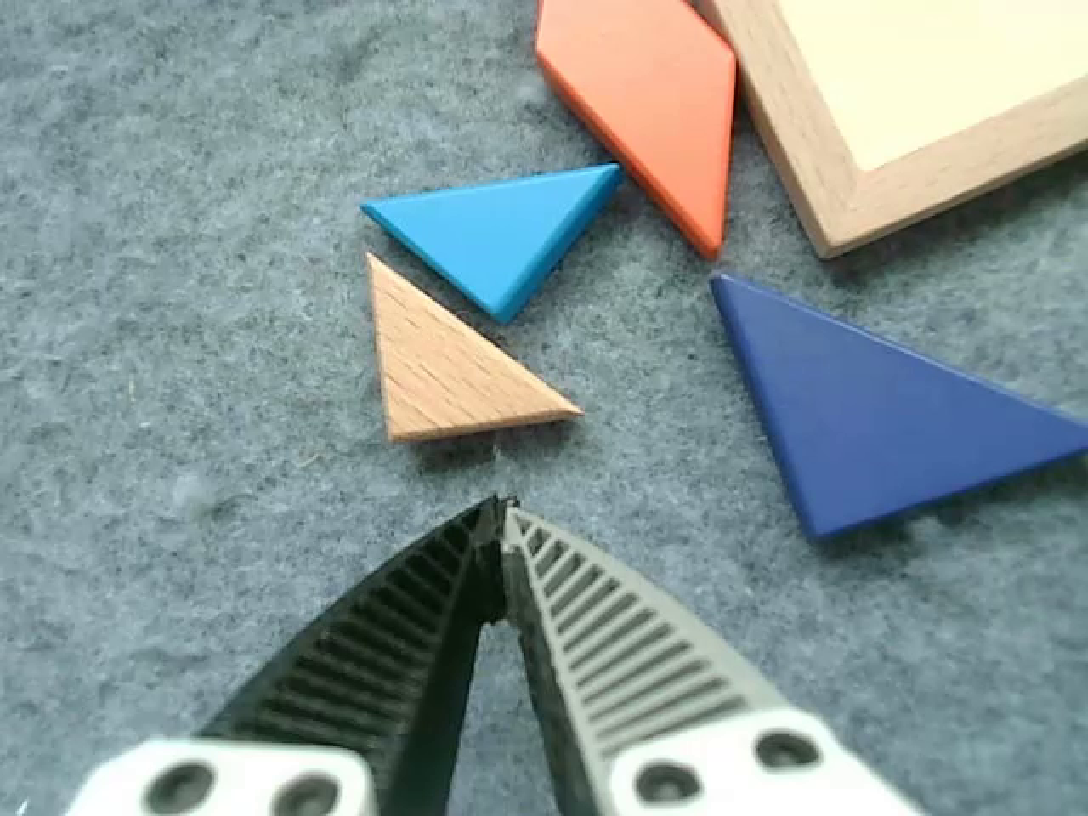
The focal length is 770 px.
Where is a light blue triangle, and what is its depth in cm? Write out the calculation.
Position in the image: (493, 238)
Edge pixels: (491, 184), (511, 316)
Span in the image = √((511 − 491)² + (316 − 184)²) = 134 px
Real span ≈ 2.4 cm
Depth = focal length × real span ÷ span in the image = 770 × 2.4 ÷ 134 = 13.8 cm
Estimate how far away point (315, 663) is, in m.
0.089
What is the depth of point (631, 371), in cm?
13.8
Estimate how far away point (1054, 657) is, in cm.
12.3
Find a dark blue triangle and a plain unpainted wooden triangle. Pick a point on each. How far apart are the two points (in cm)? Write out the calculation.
Dark blue triangle: pixel (881, 432), depth ≈ 12.1 cm
Plain unpainted wooden triangle: pixel (451, 383), depth ≈ 13.3 cm
Difference across the image ≈ 7.0 cm
Depth difference = 13.3 − 12.1 = 1.2 cm
Distance = √(difference across the image² + depth difference²) = √(7.0² + 1.2²) = 7.1 cm
